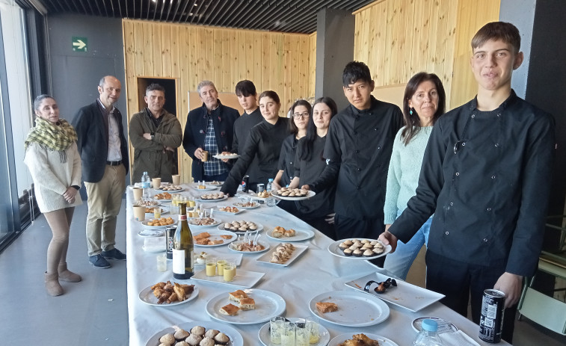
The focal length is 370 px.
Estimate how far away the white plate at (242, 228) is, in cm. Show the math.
Edge pixels: (218, 229), (262, 225)
Physical span ≈ 26.2 cm
Span in pixels = √((262 − 218)² + (229 − 225)²) = 44 px
Distance = focal length × physical span ÷ span in pixels = 370 × 26.2 ÷ 44 = 220.3 cm
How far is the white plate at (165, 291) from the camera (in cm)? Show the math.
Edge pixels: (138, 296), (198, 290)
Physical span ≈ 21.8 cm
Span in pixels = √((198 − 138)² + (296 − 290)²) = 60 px
Distance = focal length × physical span ÷ span in pixels = 370 × 21.8 ÷ 60 = 134.4 cm
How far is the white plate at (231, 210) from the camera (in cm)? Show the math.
Edge pixels: (214, 208), (243, 212)
Physical span ≈ 20.6 cm
Span in pixels = √((243 − 214)² + (212 − 208)²) = 29 px
Distance = focal length × physical span ÷ span in pixels = 370 × 20.6 ÷ 29 = 262.8 cm
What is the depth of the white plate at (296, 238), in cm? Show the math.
Edge pixels: (266, 235), (314, 235)
Physical span ≈ 26.9 cm
Span in pixels = 314 − 266 = 48 px
Distance = focal length × physical span ÷ span in pixels = 370 × 26.9 ÷ 48 = 207.4 cm
